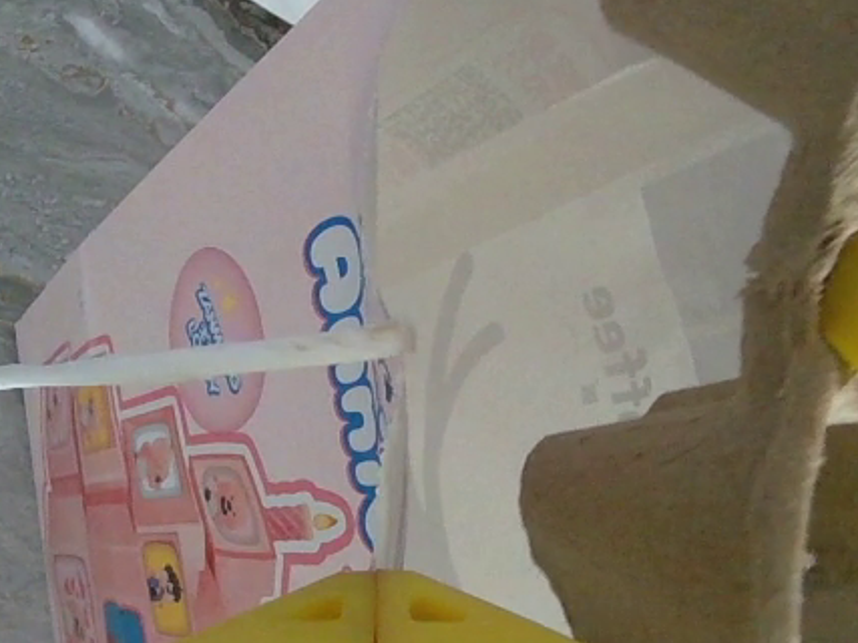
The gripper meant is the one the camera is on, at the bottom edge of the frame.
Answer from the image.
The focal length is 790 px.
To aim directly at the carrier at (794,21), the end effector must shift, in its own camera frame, up.
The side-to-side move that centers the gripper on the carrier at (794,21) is 0.042 m to the right.
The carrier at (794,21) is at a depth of 0.078 m.
